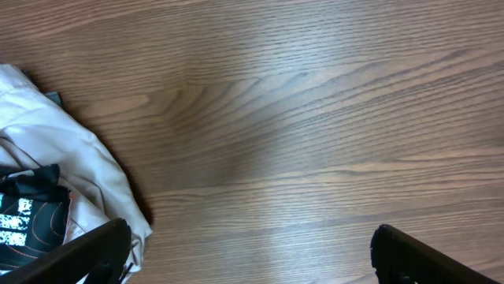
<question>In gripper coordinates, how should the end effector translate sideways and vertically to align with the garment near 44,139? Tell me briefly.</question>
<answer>It's 21.5 centimeters left and 4.0 centimeters down.</answer>
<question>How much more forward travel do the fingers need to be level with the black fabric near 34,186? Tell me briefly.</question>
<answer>11.2 centimeters or so.</answer>
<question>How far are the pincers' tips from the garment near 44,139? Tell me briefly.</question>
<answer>About 27.4 centimeters straight-line.</answer>
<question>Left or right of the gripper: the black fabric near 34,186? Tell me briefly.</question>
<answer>Left, as far as I can tell.</answer>
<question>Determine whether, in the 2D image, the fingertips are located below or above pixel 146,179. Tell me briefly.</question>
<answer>In the 2D image, the fingertips are below pixel 146,179.</answer>
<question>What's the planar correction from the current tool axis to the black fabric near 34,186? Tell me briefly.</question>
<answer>Shift 19.2 centimeters left and 6.1 centimeters down.</answer>
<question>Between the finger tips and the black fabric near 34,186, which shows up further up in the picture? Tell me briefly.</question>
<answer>In the picture, the black fabric near 34,186 appears further up.</answer>
